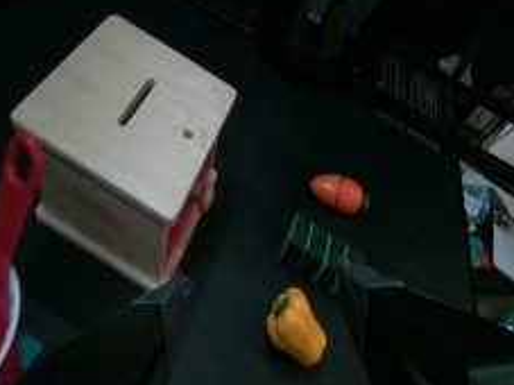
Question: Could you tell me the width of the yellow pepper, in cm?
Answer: roughly 5.0 cm

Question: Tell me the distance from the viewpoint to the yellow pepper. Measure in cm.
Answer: Close to 35.9 cm.

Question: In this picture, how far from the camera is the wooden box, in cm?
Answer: Looks like 33.1 cm.

